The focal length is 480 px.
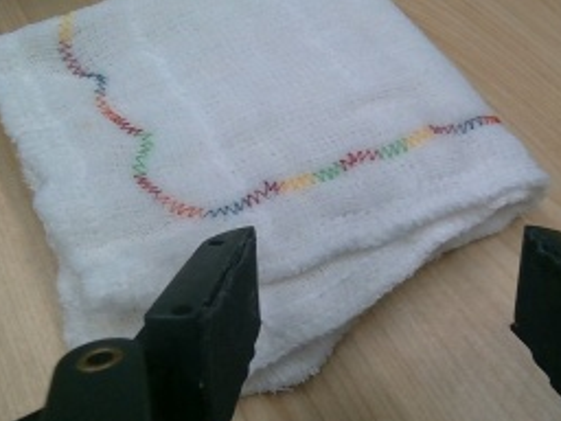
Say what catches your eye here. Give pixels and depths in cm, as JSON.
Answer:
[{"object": "cloth", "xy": [246, 128], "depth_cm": 15.4}]

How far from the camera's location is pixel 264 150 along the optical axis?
0.150 metres

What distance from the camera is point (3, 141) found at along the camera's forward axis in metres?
0.183

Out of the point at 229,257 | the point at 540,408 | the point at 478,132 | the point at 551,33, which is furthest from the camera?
the point at 551,33

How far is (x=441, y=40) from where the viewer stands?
0.215 meters

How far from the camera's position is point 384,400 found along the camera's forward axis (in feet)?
0.433

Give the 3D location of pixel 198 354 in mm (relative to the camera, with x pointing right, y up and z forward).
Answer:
(-11, -20, 69)

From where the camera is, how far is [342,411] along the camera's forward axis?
131 millimetres

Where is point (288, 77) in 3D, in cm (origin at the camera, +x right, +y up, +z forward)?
(0.3, 4.4, 16.0)

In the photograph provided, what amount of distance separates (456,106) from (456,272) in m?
0.056

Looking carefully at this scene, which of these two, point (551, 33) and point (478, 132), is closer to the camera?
point (478, 132)

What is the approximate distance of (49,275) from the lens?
155 mm

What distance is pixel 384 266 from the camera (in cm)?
13.7

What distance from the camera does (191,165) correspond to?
149mm

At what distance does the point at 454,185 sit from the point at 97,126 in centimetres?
11.3

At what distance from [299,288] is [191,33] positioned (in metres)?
0.097

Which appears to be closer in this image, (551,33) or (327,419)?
(327,419)

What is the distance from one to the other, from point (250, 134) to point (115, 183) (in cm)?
4.2
